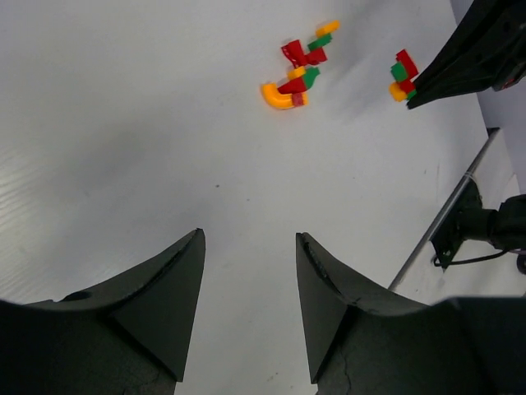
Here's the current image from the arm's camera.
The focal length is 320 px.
<question>What's the depth to the orange curved lego at (x=283, y=102)?
(A) 37.8 centimeters
(B) 160.9 centimeters
(C) 78.0 centimeters</question>
<answer>A</answer>
<question>In order to align with the orange curved lego at (x=283, y=102), should the arm translate left or right?
(A) left
(B) right</question>
<answer>B</answer>
<question>how far from the green brick at (x=399, y=72) are the gripper tips right now
(A) 25.3 centimeters
(B) 41.9 centimeters</question>
<answer>A</answer>
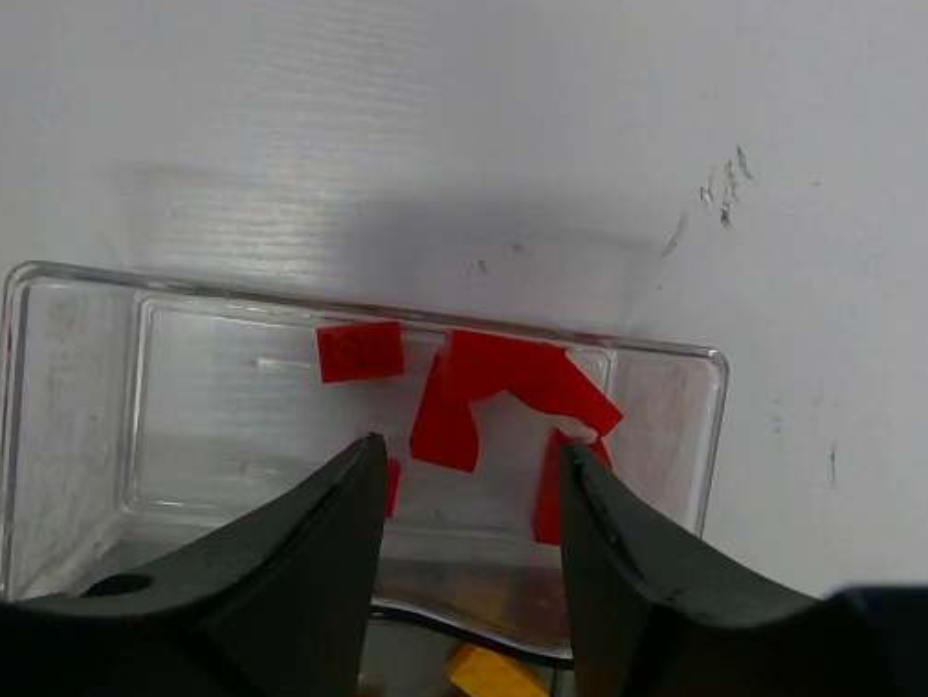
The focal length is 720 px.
<question>What's the depth to the orange-yellow brick at (x=494, y=679)?
(A) 13.5 centimeters
(B) 23.4 centimeters</question>
<answer>B</answer>
<question>In order to align with the red lego at (x=356, y=353), should the arm translate left or right?
(A) left
(B) right</question>
<answer>A</answer>
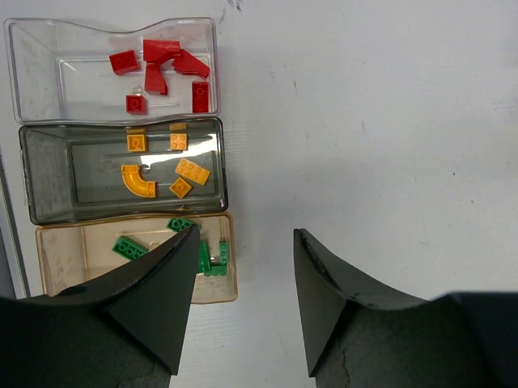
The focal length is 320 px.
<question>What's the depth to the red lego at (x=125, y=62)?
(A) 88.7 centimeters
(B) 30.2 centimeters
(C) 51.7 centimeters
(D) 17.6 centimeters</question>
<answer>B</answer>
<question>In order to align with the orange lego at (x=188, y=169), should the arm translate left or right?
(A) left
(B) right</question>
<answer>A</answer>
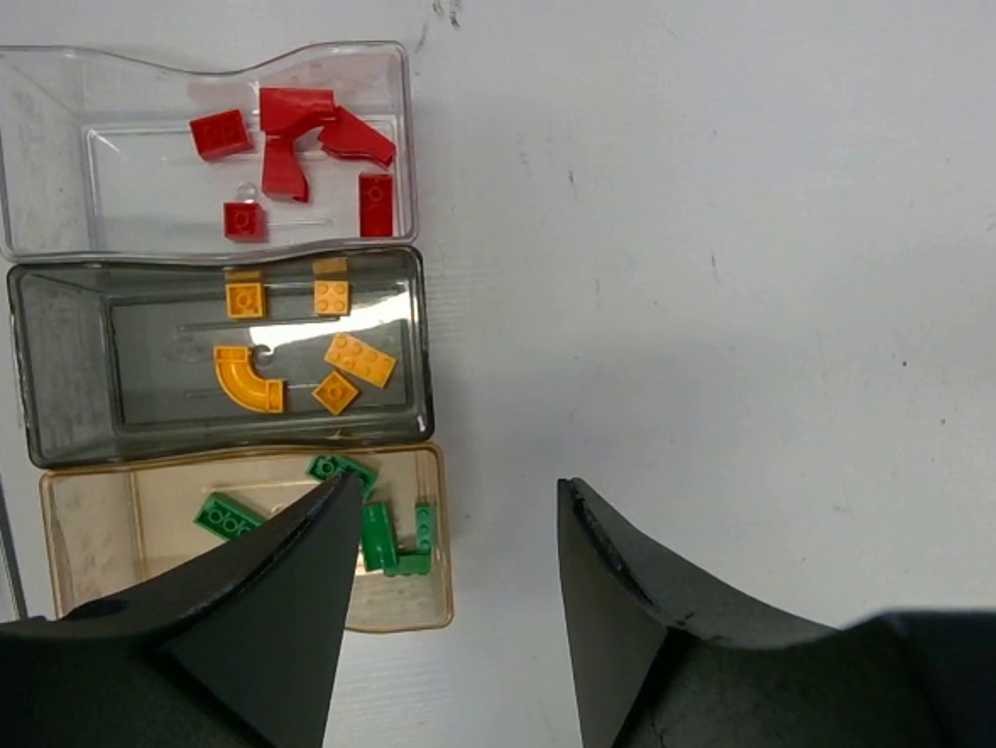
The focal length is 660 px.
<question>What's the depth to the orange lego at (x=347, y=354)?
(A) 32.4 centimeters
(B) 15.7 centimeters
(C) 7.6 centimeters
(D) 3.7 centimeters</question>
<answer>A</answer>
<question>In order to align with the orange lego at (x=347, y=354), should the arm translate left or right?
(A) right
(B) left</question>
<answer>B</answer>
